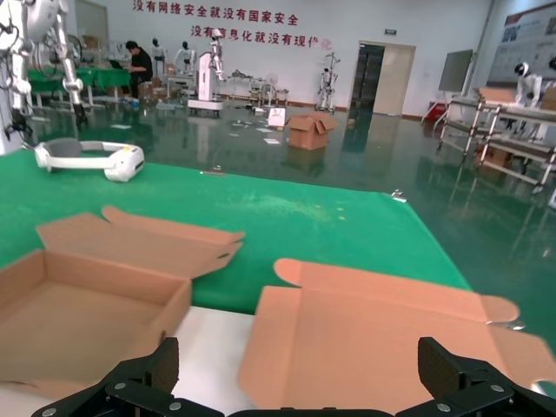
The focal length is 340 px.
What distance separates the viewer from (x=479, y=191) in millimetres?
3792

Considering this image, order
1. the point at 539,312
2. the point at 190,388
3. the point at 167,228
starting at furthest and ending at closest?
the point at 539,312
the point at 167,228
the point at 190,388

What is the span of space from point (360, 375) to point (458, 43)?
23.659ft

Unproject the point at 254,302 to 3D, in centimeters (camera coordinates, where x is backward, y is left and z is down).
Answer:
(-51.0, 3.7, 13.9)

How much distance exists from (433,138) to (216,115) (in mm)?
3953

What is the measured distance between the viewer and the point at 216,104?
6.307 m

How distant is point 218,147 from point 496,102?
322.9 cm

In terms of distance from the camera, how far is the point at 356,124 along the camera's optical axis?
628.7 cm

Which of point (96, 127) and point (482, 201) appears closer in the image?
point (482, 201)

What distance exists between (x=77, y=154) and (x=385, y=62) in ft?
21.265

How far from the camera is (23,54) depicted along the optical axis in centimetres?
213.3

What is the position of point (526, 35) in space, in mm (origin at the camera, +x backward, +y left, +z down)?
(-5074, -3718, -2637)

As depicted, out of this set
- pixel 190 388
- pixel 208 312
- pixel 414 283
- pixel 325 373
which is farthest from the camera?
pixel 208 312

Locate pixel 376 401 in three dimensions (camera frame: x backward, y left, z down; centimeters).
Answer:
(-31.5, -9.1, 17.9)

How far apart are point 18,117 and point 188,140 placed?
2.375m

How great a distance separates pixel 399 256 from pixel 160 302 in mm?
455

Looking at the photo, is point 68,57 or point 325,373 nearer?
point 325,373

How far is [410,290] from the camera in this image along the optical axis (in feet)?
1.443

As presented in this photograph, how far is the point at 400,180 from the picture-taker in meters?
3.822

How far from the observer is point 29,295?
18.99 inches

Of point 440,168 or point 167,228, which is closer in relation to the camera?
point 167,228

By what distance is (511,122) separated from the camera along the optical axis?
3.854 m

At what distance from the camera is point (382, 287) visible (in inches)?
17.40
